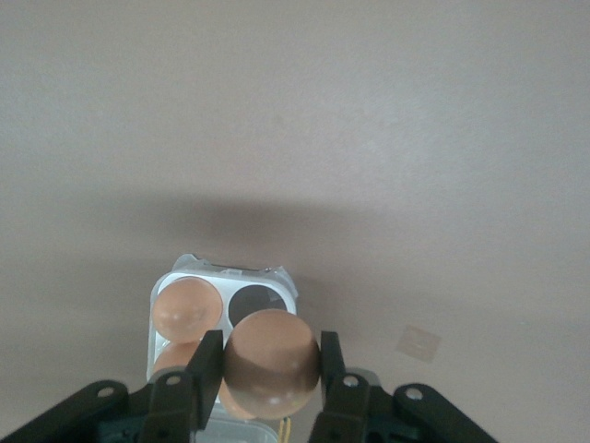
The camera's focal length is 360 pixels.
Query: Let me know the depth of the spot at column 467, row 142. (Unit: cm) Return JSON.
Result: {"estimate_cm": 25.6}
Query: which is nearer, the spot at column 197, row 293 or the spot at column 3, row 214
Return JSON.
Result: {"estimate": "spot at column 197, row 293"}
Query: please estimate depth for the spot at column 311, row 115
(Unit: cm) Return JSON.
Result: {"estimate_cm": 26.0}
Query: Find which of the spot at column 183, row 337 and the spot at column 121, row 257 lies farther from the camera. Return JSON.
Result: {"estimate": "spot at column 121, row 257"}
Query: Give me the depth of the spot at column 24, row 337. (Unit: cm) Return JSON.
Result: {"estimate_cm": 29.4}
